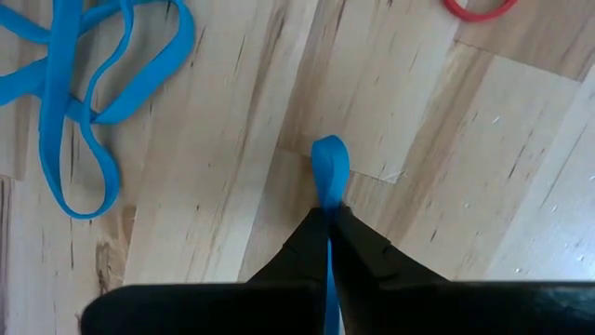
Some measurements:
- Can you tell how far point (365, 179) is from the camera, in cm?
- The camera is 10.1 cm from point (365, 179).
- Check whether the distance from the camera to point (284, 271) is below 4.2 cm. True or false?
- false
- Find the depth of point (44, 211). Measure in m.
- Point (44, 211) sits about 0.110 m away.
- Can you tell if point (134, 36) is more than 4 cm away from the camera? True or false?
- true
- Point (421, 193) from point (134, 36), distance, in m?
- Estimated: 0.106 m.
